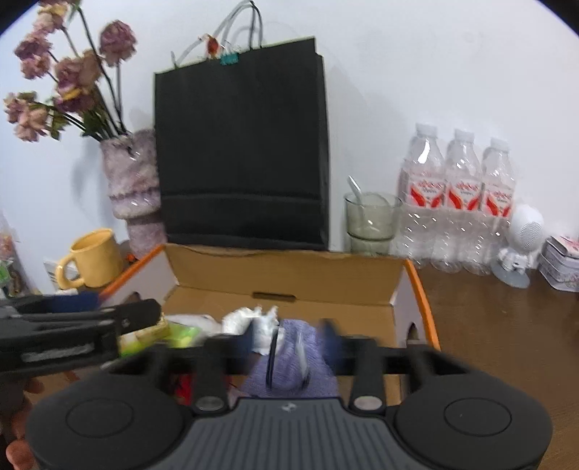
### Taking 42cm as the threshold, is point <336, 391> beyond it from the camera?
No

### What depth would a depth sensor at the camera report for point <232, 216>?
That's 37.4cm.

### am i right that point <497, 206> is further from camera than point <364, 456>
Yes

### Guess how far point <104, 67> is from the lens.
Point <104, 67> sits about 24.9cm away.

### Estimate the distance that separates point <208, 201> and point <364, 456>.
About 37.8cm apart.

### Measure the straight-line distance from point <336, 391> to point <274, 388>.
I'd say 5.1cm.

